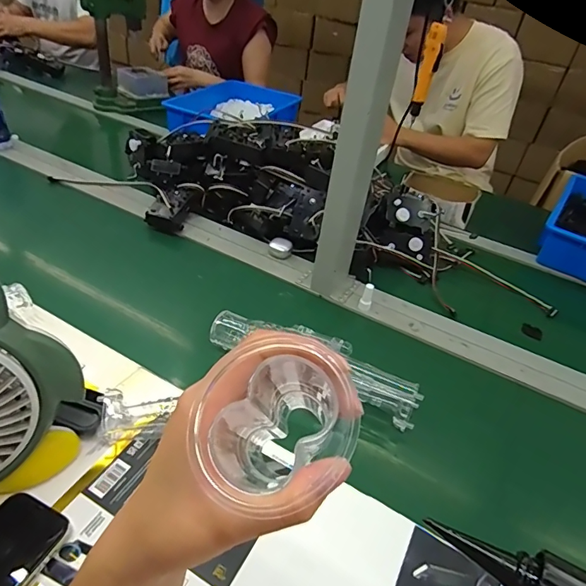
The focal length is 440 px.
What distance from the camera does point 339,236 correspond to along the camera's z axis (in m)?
0.719

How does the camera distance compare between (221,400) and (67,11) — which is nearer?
(221,400)

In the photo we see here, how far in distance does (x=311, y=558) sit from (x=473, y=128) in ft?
4.117

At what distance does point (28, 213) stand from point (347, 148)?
959 millimetres

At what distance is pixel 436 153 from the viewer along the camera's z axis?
4.440 feet

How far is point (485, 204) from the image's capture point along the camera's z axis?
1.267 meters

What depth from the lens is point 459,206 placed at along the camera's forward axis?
103.8 cm

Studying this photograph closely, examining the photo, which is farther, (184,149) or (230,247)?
(184,149)

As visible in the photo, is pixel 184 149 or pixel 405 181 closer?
pixel 184 149

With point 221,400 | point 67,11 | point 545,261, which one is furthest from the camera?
point 67,11

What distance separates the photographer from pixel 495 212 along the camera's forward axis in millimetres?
1249

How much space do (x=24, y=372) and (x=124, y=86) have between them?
1313mm

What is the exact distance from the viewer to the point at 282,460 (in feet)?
1.716

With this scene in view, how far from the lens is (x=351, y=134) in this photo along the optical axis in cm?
62.2

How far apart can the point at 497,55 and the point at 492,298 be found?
77.0cm

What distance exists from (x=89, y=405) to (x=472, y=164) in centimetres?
126.7

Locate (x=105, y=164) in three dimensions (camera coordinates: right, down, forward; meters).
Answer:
(-0.877, -0.600, 2.076)

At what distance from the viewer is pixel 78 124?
1902 millimetres

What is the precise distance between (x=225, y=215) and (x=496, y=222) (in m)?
0.750

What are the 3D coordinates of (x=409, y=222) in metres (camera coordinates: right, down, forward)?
(0.237, -0.143, 0.904)

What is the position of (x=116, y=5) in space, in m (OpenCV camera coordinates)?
(-0.500, -0.813, 1.261)

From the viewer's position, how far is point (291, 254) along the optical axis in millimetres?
884

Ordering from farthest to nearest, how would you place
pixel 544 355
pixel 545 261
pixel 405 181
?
pixel 405 181
pixel 545 261
pixel 544 355
